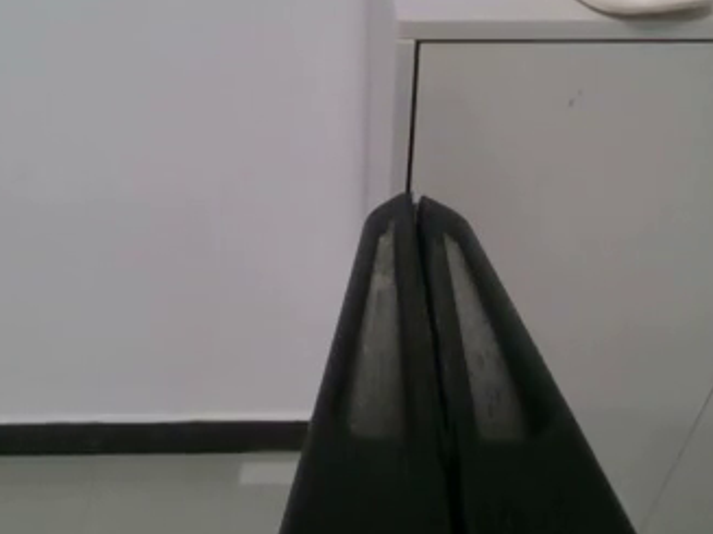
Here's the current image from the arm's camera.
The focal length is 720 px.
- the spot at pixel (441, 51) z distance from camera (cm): 28.4
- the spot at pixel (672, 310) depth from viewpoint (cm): 39.7
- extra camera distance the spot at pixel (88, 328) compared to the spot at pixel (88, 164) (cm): 11.8
